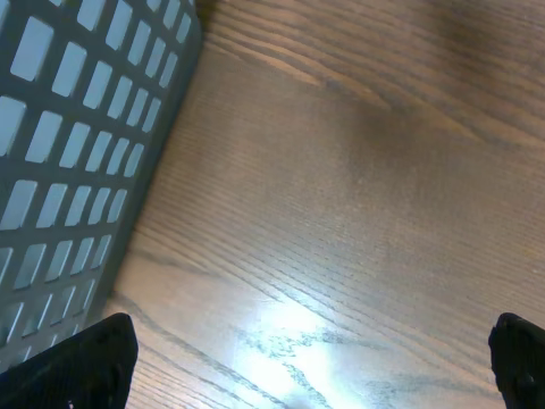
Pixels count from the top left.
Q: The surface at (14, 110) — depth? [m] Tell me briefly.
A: The surface at (14, 110) sits 0.169 meters from the camera.
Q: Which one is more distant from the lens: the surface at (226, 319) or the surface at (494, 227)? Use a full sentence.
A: Comparing how far the surface at (226, 319) and the surface at (494, 227) are from the camera, the farther is the surface at (226, 319).
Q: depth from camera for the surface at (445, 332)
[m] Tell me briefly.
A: The surface at (445, 332) is at a depth of 0.276 meters.
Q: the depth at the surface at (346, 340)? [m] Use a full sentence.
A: Judging by eye, the surface at (346, 340) is 0.293 meters from the camera.
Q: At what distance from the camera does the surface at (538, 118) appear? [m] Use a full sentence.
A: The distance from the camera to the surface at (538, 118) is 0.269 meters.
